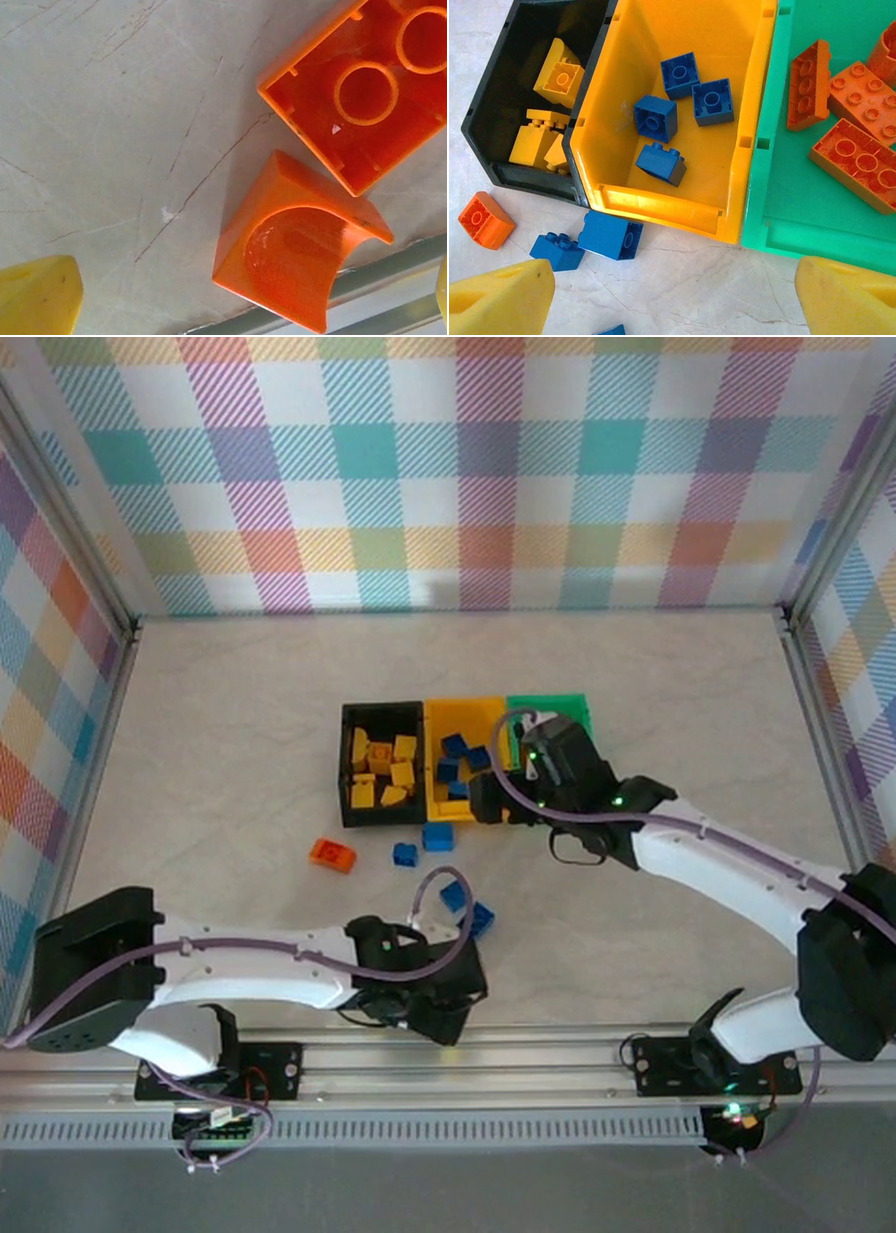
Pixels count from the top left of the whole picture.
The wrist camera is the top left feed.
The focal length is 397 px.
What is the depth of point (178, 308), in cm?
11.7
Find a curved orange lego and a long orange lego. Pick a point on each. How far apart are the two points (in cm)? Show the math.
Curved orange lego: pixel (291, 250), depth ~ 10.4 cm
Long orange lego: pixel (422, 34), depth ~ 8.5 cm
Offset across the image ~ 5.9 cm
Depth offset = 10.4 - 8.5 = 1.9 cm
Straight-line distance = sqrt(offset across the image**2 + depth offset**2) = sqrt(5.9**2 + 1.9**2) = 6.2 cm
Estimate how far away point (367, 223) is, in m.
0.10
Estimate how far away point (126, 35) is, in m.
0.10
